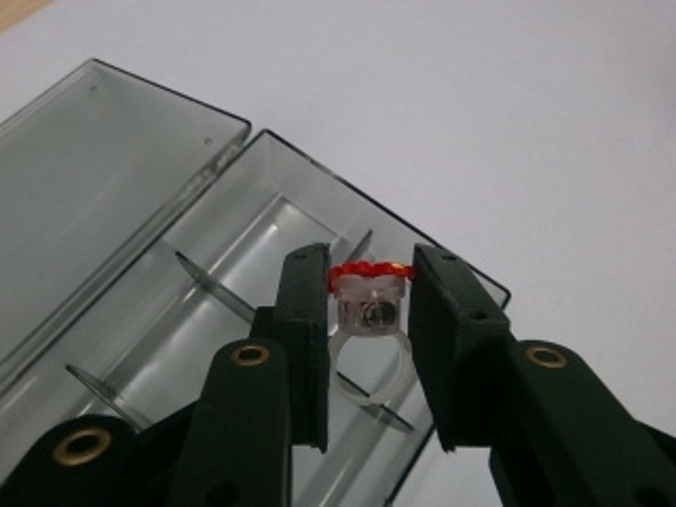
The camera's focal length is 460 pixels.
Question: Estimate depth: the open organizer box at column 144, row 263. (Use 'NOT_FOUND' if it's out of view.)
Answer: Roughly 0.178 metres.

Question: I'd like the distance from the camera to the surface at column 577, row 303.
Answer: Roughly 0.231 metres.

